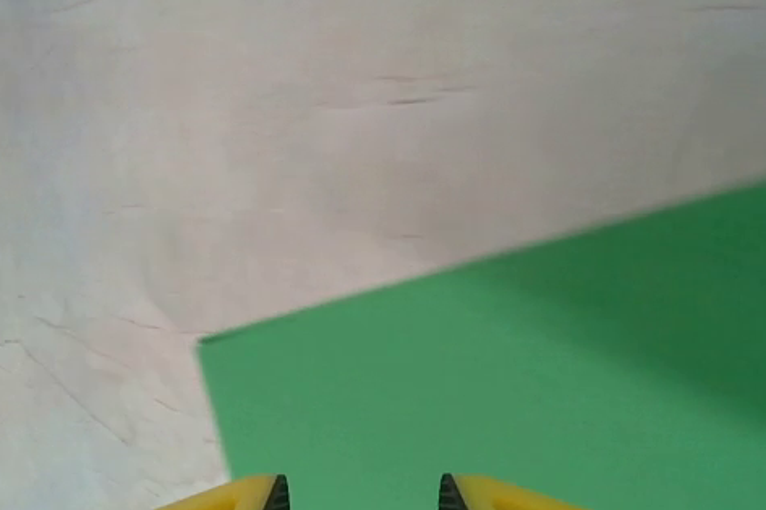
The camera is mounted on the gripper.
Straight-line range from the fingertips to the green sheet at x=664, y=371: 6 centimetres.
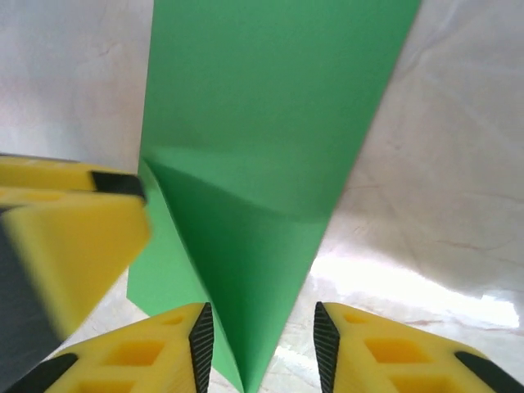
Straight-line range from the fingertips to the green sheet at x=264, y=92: 8 centimetres.
